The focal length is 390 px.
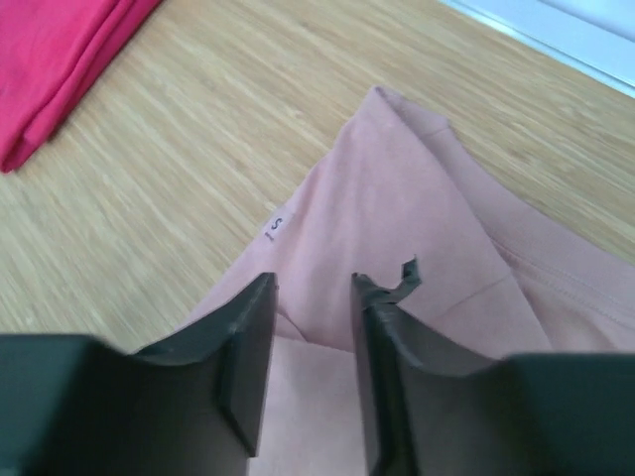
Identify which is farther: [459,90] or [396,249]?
[459,90]

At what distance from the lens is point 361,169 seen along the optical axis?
198mm

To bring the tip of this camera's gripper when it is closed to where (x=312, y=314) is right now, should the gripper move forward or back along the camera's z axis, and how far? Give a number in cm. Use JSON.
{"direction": "forward", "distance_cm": 4.3}

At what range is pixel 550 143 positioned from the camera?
0.186 metres

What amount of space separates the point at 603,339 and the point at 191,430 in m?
0.167

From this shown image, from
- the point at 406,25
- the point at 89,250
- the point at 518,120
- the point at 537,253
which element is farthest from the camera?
the point at 89,250

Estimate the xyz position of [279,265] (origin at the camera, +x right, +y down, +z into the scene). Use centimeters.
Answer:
(-2.1, 1.5, 20.5)

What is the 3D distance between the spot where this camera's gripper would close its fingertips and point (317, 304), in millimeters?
45

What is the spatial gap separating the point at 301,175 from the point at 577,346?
156 millimetres

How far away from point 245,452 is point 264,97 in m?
0.202

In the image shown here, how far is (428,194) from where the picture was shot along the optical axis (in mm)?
182

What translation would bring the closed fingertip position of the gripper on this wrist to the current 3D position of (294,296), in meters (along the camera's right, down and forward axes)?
(-0.010, 0.012, 0.048)

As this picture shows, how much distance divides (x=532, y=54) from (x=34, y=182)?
1.106 feet

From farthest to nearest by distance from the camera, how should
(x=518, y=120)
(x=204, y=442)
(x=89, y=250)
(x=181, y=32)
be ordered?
(x=181, y=32)
(x=89, y=250)
(x=518, y=120)
(x=204, y=442)

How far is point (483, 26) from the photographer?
0.210 meters

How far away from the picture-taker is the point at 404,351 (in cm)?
7.7

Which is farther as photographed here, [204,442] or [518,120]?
[518,120]

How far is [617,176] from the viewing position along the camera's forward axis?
17.4 cm

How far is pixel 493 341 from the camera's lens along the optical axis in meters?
0.166

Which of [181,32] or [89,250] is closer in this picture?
[89,250]

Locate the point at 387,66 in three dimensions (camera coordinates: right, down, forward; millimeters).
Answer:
(39, -98, 221)

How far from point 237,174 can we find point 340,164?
68 millimetres

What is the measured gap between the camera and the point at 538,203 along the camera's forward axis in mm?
181

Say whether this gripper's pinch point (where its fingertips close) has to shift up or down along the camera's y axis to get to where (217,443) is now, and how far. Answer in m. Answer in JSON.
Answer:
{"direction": "down", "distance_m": 0.020}

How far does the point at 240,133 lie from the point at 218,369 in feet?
0.641

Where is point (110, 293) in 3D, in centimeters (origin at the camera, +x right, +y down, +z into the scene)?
(-13.1, 3.5, 24.2)

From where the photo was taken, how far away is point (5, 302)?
26.6cm
